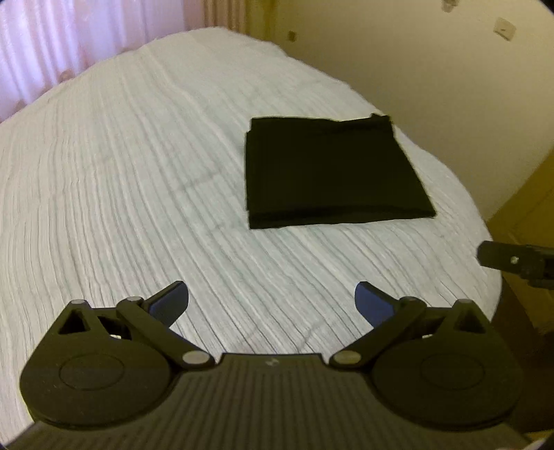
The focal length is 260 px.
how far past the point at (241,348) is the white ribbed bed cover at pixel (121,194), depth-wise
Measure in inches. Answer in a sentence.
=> Measured from the camera, the white ribbed bed cover at pixel (121,194) sits behind the point at (241,348) by 5.1 in.
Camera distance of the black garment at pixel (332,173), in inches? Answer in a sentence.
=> The distance between the lens and the black garment at pixel (332,173) is 19.0 in.
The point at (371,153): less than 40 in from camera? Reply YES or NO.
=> YES
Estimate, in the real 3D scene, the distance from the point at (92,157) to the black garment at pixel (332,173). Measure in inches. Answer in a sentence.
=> As the crow flies, the point at (92,157) to the black garment at pixel (332,173) is 22.4 in.
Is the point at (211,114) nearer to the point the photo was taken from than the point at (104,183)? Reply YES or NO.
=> NO
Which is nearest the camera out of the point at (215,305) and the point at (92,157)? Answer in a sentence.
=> Between the point at (215,305) and the point at (92,157), the one closer to the camera is the point at (215,305).
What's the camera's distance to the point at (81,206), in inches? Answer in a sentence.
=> Seen from the camera, the point at (81,206) lies at a depth of 17.2 in.
